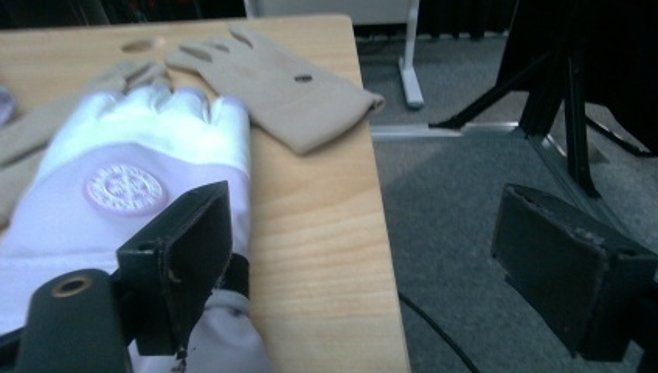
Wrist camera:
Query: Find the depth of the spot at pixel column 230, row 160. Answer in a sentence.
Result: The spot at pixel column 230, row 160 sits about 16.7 centimetres away.
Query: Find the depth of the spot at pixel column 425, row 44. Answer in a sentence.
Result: The spot at pixel column 425, row 44 sits about 195.7 centimetres away.
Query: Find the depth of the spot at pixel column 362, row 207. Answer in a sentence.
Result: The spot at pixel column 362, row 207 sits about 17.8 centimetres away.
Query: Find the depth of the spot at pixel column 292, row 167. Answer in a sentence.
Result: The spot at pixel column 292, row 167 sits about 20.7 centimetres away.
